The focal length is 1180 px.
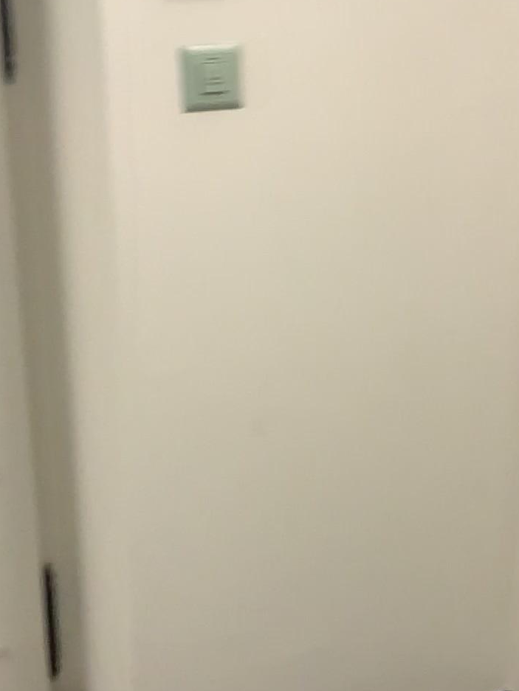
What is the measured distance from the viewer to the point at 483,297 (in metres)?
1.99

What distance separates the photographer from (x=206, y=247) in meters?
1.76

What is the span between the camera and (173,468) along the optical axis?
186 cm

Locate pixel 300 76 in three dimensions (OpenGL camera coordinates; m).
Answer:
(0.06, 0.39, -1.74)

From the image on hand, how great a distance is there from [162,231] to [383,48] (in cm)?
43

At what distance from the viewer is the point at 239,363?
185 centimetres

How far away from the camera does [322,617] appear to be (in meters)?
2.07

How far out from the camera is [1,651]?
7.09 feet

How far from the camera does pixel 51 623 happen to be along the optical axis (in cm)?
224

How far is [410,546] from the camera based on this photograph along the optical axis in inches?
82.5

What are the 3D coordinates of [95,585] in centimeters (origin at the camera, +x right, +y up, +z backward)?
(-28, -41, -204)

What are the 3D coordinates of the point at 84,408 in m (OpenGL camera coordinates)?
(-0.29, -0.10, -1.99)

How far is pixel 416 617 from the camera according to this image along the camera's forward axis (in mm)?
2153
